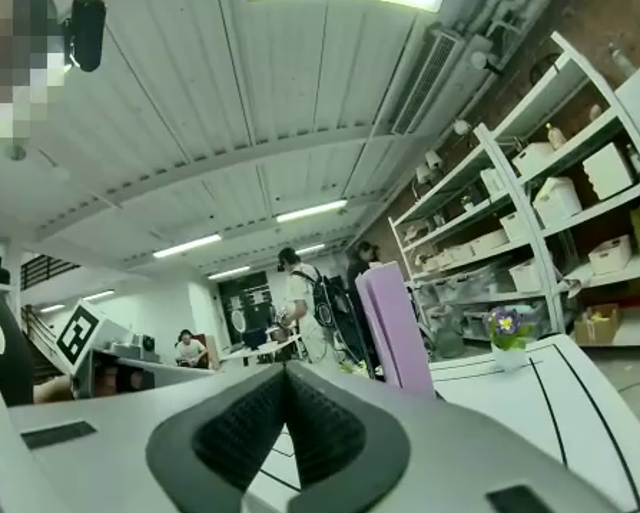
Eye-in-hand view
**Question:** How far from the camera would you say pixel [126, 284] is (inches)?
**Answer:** 178 in, roughly.

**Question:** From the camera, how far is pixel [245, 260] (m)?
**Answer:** Estimated at 5.62 m.

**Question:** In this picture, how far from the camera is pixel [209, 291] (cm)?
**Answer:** Maybe 563 cm.

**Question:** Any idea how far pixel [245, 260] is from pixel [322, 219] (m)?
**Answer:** The distance is about 2.34 m.

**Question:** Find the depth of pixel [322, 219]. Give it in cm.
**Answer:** That's 526 cm.

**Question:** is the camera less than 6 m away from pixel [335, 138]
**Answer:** yes

